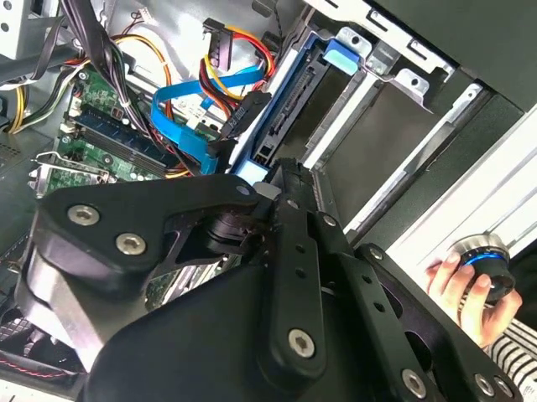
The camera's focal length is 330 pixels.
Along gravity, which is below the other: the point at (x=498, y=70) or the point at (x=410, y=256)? point at (x=410, y=256)
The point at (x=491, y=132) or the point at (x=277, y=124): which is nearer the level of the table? point at (x=277, y=124)
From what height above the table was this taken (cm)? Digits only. 32.3
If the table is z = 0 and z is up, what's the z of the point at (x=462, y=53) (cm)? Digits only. 17.2
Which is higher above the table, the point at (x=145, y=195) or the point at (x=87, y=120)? point at (x=145, y=195)
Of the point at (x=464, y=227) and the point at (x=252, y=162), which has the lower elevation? point at (x=464, y=227)
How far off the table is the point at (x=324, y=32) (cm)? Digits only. 14.8
